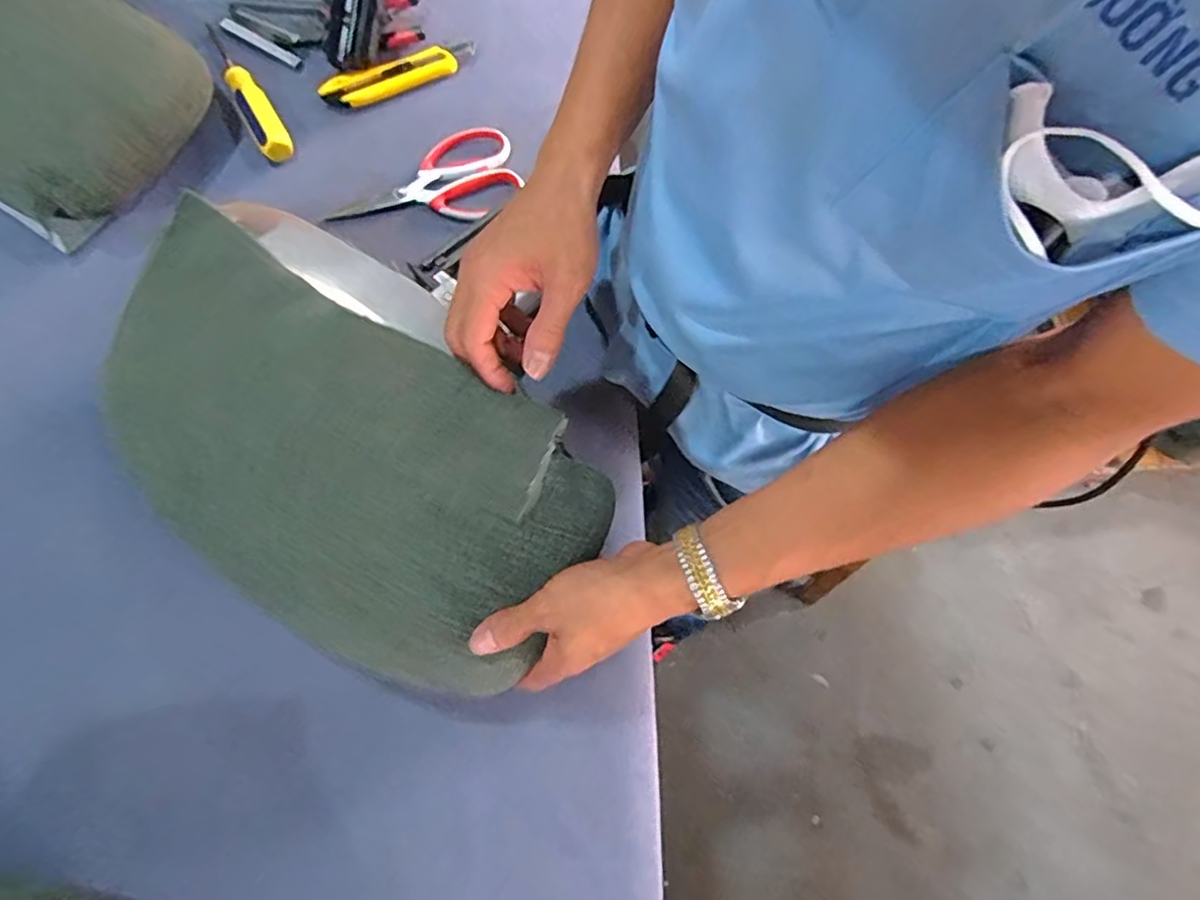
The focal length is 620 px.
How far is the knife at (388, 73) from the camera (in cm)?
64.1
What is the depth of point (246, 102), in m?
0.618
